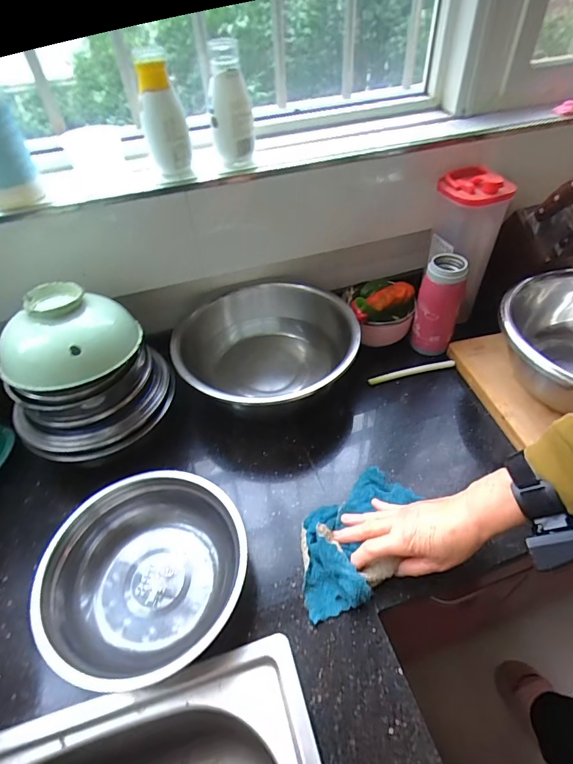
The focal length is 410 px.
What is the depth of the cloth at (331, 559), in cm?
51.2
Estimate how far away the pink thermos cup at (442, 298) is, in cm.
70.5
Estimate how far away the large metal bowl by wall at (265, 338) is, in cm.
68.6
